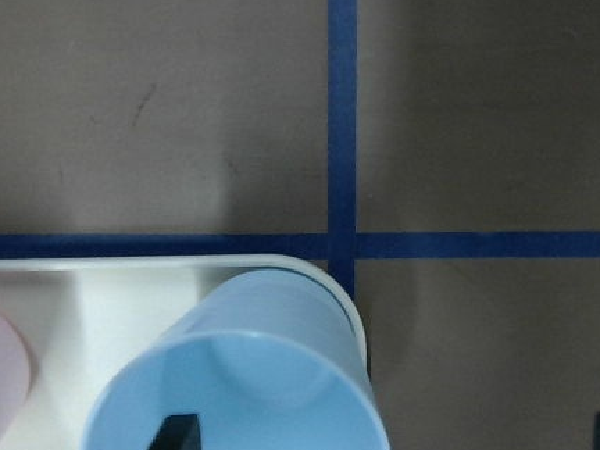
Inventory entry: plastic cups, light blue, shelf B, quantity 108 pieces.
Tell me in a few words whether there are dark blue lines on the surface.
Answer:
Yes, there are.
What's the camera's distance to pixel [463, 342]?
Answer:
From where the picture was taken, pixel [463, 342] is about 24.1 cm away.
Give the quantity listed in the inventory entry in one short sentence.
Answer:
The listed quantity is 108 pieces.
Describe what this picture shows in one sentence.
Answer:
A light blue cup and part of a pink object sit in a white tray on a greyish-brown surface marked with crossing dark blue lines.
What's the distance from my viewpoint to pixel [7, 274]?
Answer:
As far as I can tell, pixel [7, 274] is 24.3 cm from the camera.
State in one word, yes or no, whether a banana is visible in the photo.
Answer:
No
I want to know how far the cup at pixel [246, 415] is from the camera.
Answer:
The cup at pixel [246, 415] sits 24.1 cm from the camera.
